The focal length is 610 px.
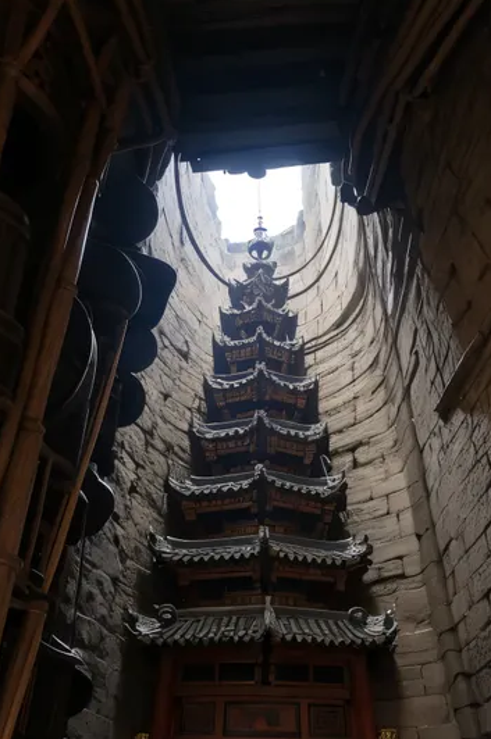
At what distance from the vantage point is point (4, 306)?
2.96 metres

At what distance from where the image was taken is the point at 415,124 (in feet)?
16.2

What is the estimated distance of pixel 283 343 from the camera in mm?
9990

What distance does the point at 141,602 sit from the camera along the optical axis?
609 centimetres

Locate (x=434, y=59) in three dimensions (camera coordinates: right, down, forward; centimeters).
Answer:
(135, -220, 447)

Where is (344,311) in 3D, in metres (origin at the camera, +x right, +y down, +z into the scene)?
(1.58, -0.91, 9.76)

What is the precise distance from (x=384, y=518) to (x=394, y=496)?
29 cm

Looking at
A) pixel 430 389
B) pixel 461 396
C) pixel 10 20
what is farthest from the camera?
pixel 430 389

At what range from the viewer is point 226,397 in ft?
29.8

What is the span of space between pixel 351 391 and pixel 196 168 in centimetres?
390

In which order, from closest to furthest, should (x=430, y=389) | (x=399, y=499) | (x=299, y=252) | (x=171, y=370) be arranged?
1. (x=430, y=389)
2. (x=399, y=499)
3. (x=171, y=370)
4. (x=299, y=252)

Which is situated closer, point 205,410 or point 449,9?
point 449,9

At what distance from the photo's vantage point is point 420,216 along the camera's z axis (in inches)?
197

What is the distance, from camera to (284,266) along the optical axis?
13632mm

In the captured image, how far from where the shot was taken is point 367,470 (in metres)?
7.47

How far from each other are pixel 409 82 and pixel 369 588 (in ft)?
15.8

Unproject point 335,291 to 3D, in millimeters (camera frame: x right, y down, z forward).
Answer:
(1577, -1350, 10675)

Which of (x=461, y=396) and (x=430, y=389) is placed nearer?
(x=461, y=396)

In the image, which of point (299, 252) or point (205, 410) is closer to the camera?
point (205, 410)

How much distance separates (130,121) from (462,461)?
384 cm

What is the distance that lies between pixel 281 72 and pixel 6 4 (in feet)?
8.86

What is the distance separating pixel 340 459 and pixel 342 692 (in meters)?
3.21

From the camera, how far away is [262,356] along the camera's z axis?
382 inches
